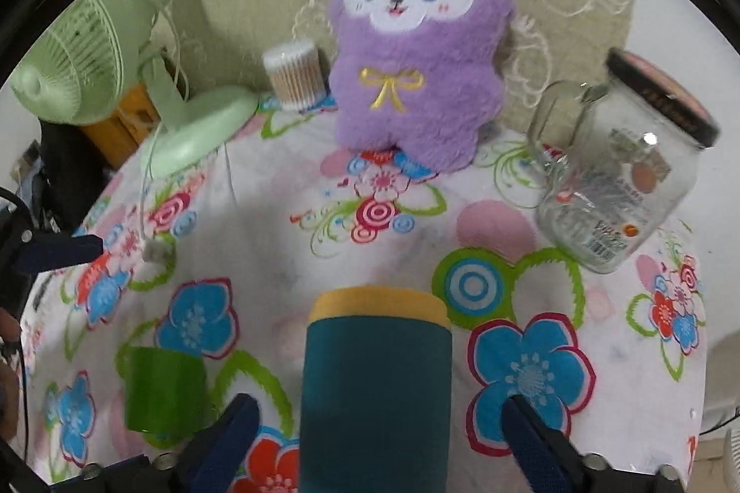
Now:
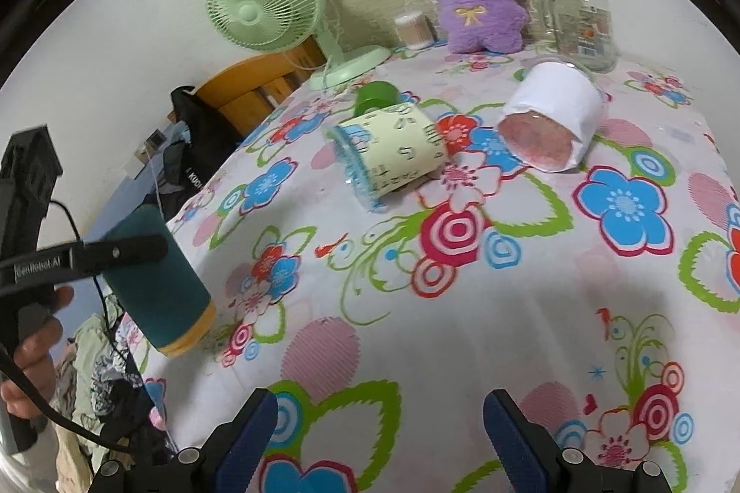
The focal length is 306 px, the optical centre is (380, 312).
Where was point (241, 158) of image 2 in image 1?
[55, 306]
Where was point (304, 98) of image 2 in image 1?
[126, 195]
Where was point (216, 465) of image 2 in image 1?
on the gripper
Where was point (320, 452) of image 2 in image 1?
out of view
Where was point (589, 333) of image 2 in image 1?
out of view
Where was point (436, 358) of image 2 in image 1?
out of view
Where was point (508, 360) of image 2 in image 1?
out of view
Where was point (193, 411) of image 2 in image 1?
out of view
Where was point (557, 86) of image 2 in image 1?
out of view
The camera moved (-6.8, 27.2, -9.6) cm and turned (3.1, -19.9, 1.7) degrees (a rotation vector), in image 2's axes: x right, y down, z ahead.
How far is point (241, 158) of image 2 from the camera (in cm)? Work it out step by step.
Match in image 1: (55, 306)
Lens distortion: too large to triangulate
Depth by eye ≈ 42.2 cm
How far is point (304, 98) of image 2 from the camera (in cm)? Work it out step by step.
Match in image 1: (126, 195)
Lens distortion: too large to triangulate
Depth by eye ≈ 44.8 cm
